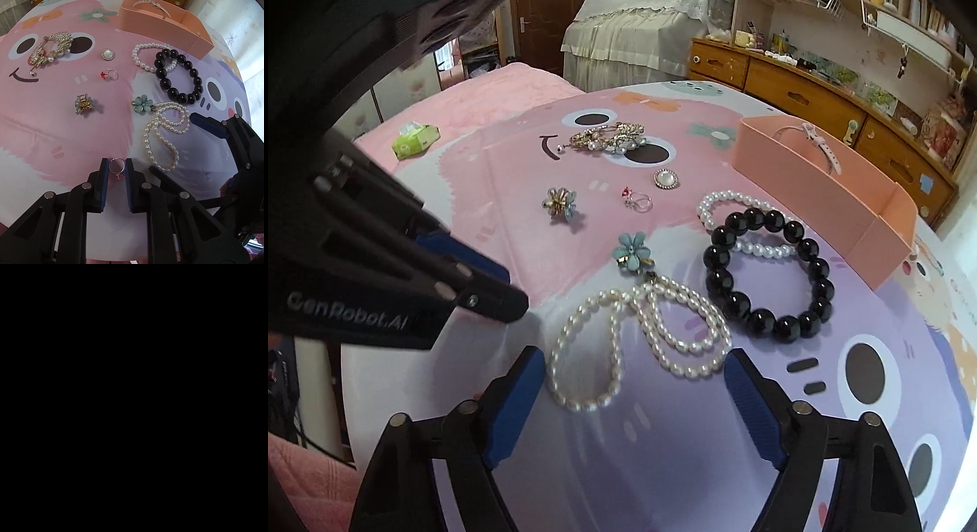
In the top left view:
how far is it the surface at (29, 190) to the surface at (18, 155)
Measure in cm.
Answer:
5 cm
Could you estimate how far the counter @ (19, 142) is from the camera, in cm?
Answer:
11 cm
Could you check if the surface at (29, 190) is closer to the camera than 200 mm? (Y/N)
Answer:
Y
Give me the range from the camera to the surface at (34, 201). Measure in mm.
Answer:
102 mm
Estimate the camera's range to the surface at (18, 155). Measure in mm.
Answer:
104 mm
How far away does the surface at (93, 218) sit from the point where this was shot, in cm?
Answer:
12 cm
